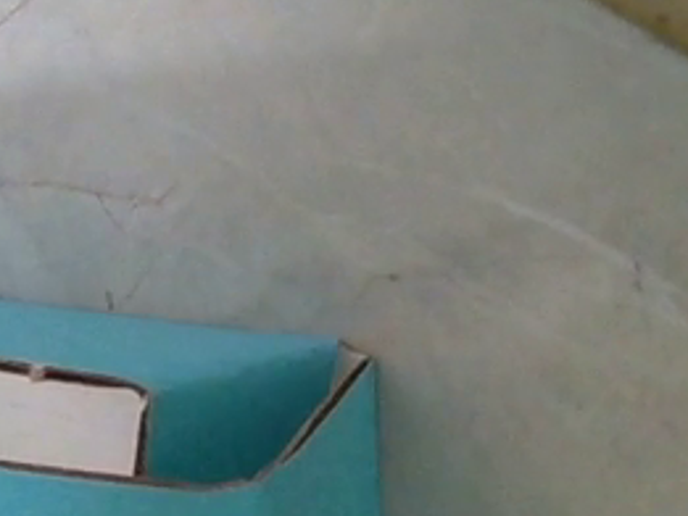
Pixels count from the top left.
Find the depth of pixel 560,433.
8.7cm.
Looking at this photo, what's the depth of pixel 22,106?
11.6cm.
I want to know how far pixel 604,359 is from the camera.
8.4cm.
Find the depth of pixel 83,103.
11.1cm.
How far back from the lens is pixel 475,496?
9.3cm.
the depth at pixel 652,490?
8.4cm.
From where this photo was taken, how far away is pixel 1,509?
7.8cm.
